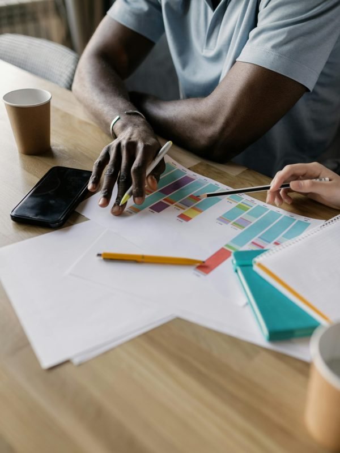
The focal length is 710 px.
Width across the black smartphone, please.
Probably around 63 mm.

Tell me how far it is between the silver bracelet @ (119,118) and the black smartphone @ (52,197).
Around 235 mm.

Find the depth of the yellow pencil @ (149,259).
868 mm from the camera.

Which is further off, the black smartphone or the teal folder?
I think the black smartphone.

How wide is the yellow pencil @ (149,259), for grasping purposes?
I'd put it at 8 mm.

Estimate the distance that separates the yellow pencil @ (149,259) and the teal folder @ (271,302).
Around 162 mm, point to point.

